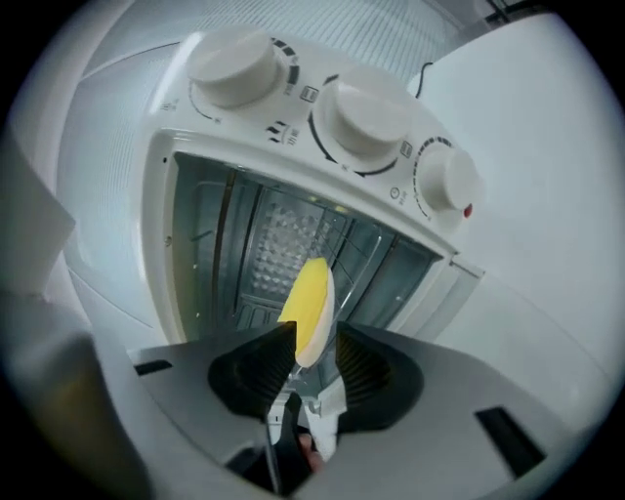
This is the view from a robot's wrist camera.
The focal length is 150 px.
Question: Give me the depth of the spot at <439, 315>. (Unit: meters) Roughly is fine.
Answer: The spot at <439, 315> sits about 0.13 m away.

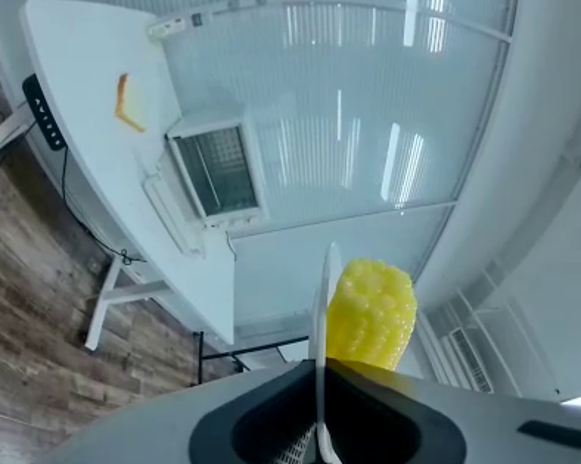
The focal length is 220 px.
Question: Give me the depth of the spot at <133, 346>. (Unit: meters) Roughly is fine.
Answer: The spot at <133, 346> sits about 1.16 m away.

